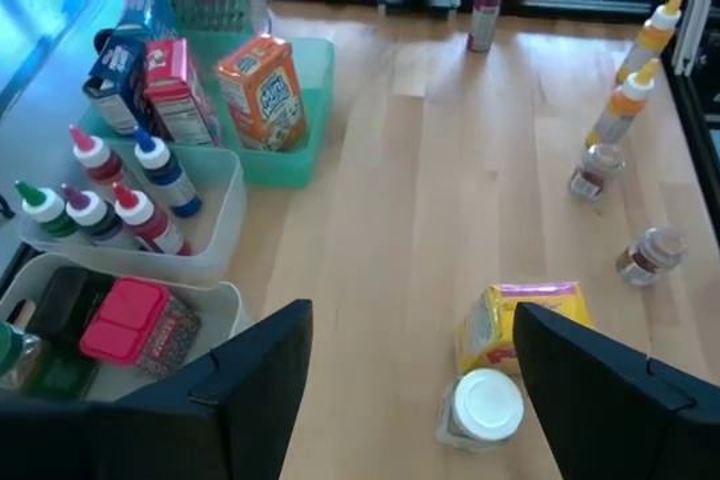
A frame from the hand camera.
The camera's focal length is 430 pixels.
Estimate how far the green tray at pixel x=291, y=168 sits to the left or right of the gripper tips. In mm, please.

left 98 mm

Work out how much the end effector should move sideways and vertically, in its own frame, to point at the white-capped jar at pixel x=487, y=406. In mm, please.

right 65 mm, then down 139 mm

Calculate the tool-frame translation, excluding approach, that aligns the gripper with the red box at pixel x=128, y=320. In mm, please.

left 200 mm, then down 114 mm

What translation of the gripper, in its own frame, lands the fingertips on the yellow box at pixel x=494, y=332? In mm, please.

right 72 mm, then down 101 mm, then forward 159 mm

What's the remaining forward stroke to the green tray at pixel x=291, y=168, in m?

~0.368 m

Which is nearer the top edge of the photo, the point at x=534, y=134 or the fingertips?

the point at x=534, y=134

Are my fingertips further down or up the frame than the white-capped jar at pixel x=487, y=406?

up

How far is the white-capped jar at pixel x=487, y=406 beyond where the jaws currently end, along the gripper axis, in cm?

~13.1 cm

